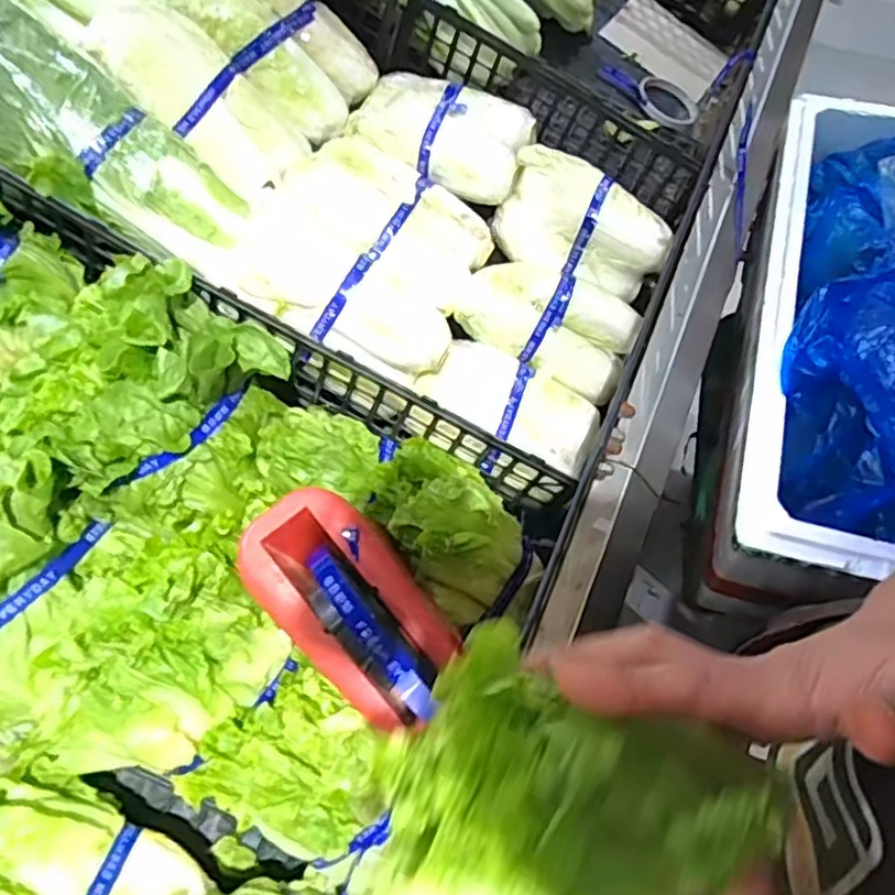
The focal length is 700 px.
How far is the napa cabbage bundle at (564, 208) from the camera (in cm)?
72.2
